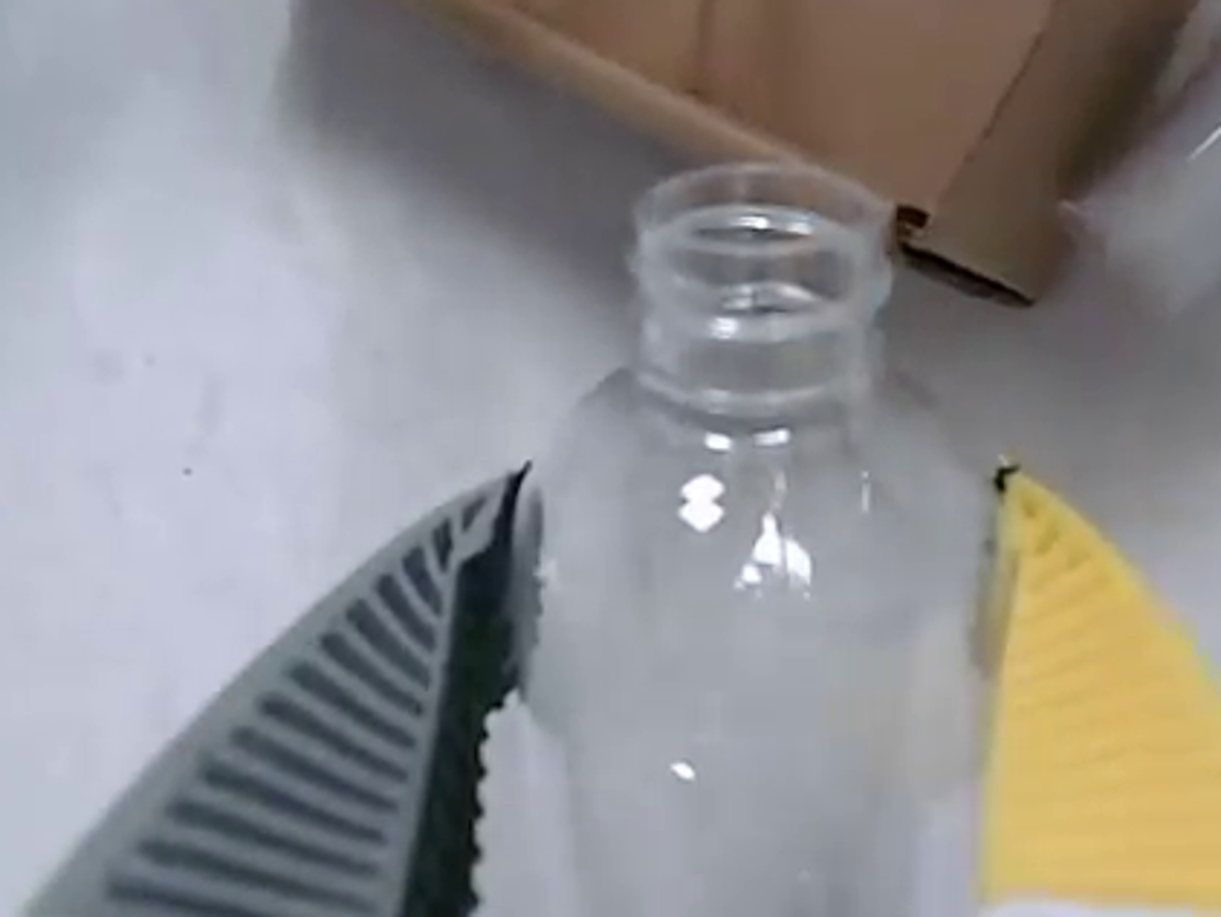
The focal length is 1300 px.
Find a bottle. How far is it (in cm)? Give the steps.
Pixel: (750, 695)
Opposite edges: (536, 590), (976, 590)
Apparent size = 976 − 536 = 440 px
True size ≈ 4.5 cm
Distance from the camera = focal length × true size / apparent size = 1300 × 4.5 / 440 = 13.3 cm
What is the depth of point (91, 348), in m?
0.270
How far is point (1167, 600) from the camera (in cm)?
15.7
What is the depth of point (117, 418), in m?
0.264
